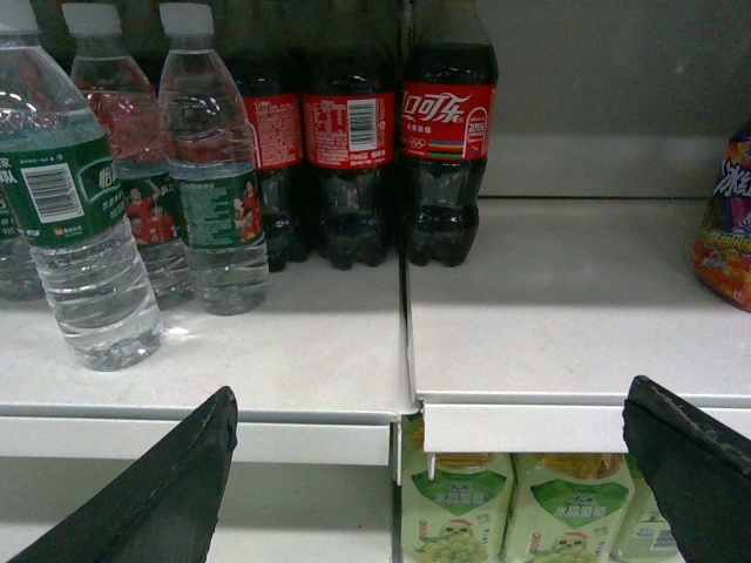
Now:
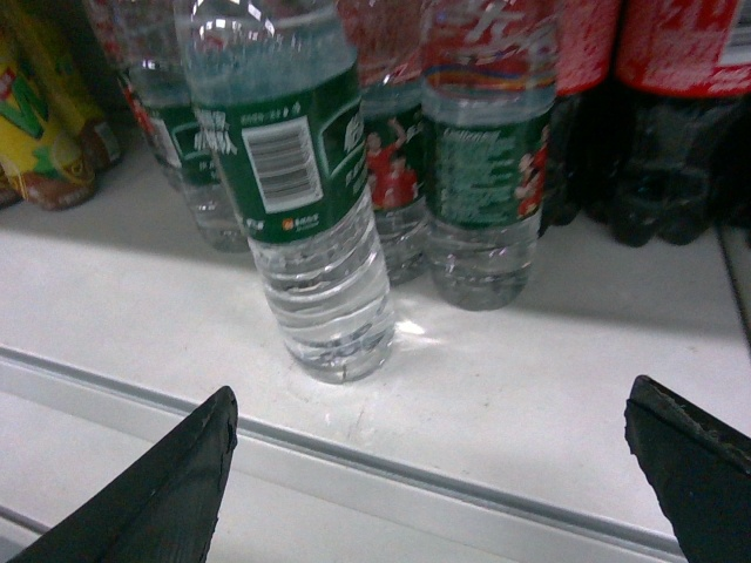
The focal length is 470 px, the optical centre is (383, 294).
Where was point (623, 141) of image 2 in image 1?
[320, 198]
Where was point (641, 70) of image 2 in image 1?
[315, 154]
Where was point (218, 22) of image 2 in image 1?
[5, 110]
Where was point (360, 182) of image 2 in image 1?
[117, 211]
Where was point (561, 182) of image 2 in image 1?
[288, 228]
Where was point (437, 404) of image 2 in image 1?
[191, 370]
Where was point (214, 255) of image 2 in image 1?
[7, 304]
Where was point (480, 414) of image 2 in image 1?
[222, 372]
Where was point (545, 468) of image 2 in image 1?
[261, 393]
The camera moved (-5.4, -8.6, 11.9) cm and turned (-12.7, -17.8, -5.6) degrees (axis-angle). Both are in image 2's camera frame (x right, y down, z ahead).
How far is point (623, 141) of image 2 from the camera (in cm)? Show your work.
Same point in image 1: (320, 198)
Lens distortion: small
With the camera's turn undone = (320, 198) rotated by (12.7, 17.8, 5.6) degrees = (485, 81)
Parallax in x = 485 - 623 = -138 px
Pixels from centre = 485 - 383 = 102 px
Depth = (focal length * move right - pixels from centre * move ahead) / parallax = (470 * (-5.4) - 102 * 11.9) / (-138) = (-2538 - 1213.8) / (-138) = -3751.8 / (-138) = 27.2 cm
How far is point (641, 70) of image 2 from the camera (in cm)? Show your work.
Same point in image 1: (315, 154)
Lens distortion: small
With the camera's turn undone = (315, 154) rotated by (12.7, 17.8, 5.6) degrees = (484, 29)
Parallax in x = 484 - 641 = -157 px
Pixels from centre = 484 - 383 = 101 px
Depth = (focal length * move right - pixels from centre * move ahead) / parallax = (470 * (-5.4) - 101 * 11.9) / (-157) = (-2538 - 1201.9) / (-157) = -3739.9 / (-157) = 23.8 cm
